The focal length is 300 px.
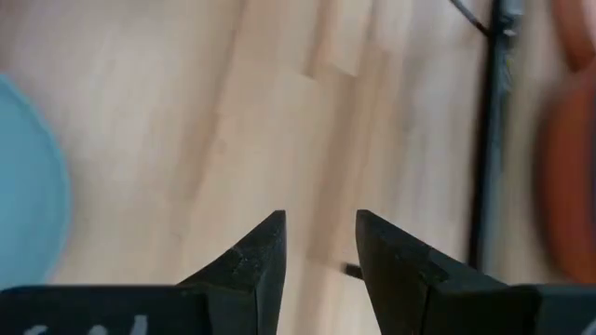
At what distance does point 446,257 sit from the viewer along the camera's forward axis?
0.07 m

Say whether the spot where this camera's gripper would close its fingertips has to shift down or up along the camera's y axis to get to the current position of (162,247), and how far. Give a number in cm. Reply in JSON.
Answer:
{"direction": "down", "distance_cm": 3.8}

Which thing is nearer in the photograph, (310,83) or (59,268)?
(59,268)

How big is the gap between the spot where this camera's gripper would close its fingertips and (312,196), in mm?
181

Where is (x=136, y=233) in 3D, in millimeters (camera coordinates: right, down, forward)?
(-112, 45, 208)

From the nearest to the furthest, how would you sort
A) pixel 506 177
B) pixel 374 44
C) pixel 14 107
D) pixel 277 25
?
pixel 14 107, pixel 506 177, pixel 277 25, pixel 374 44

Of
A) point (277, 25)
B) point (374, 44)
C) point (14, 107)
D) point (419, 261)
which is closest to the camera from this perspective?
point (419, 261)

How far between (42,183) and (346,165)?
0.25 metres

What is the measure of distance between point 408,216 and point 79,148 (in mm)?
333

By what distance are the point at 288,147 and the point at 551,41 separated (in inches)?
9.02

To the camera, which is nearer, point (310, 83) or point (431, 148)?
point (310, 83)

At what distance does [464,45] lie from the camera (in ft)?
1.48

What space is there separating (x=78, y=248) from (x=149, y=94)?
0.11 metres

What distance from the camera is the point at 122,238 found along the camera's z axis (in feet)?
0.67

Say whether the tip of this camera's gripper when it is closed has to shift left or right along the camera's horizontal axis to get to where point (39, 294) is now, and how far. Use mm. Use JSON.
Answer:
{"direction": "left", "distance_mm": 40}

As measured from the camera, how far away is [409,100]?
37.6 centimetres

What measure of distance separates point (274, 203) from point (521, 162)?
190 mm

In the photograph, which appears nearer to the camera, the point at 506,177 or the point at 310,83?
the point at 506,177

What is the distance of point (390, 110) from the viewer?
35.6 centimetres

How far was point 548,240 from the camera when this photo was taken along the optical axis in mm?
211

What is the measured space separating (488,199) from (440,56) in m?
0.22

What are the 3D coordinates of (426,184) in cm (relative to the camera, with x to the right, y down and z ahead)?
(16.7, 2.0, 38.8)

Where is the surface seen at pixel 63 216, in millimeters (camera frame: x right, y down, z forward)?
(-142, 29, 181)

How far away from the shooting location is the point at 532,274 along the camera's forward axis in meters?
0.20

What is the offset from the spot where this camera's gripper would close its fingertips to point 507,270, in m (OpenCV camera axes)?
(0.125, 0.047, 0.084)

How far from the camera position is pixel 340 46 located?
12.50 inches

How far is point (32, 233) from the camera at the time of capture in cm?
17.7
